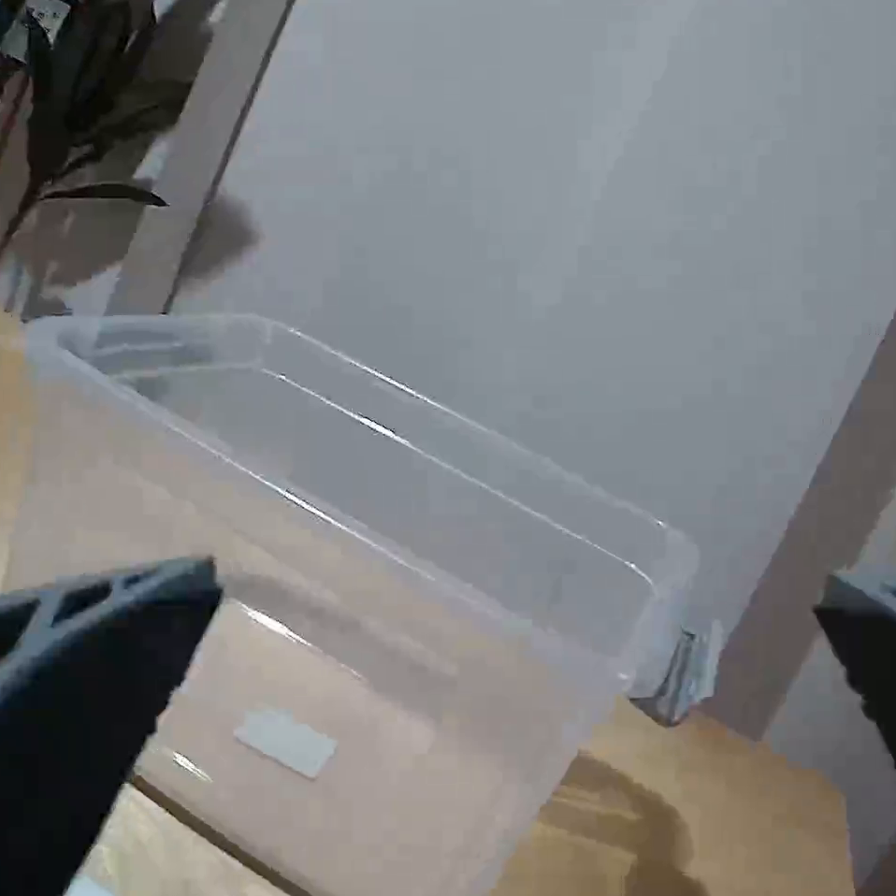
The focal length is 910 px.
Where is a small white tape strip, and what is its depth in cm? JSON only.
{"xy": [270, 729], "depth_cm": 33.5}
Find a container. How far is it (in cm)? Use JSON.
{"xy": [444, 606], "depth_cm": 30.2}
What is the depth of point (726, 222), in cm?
144.4
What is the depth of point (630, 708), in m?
0.608
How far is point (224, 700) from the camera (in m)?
0.340
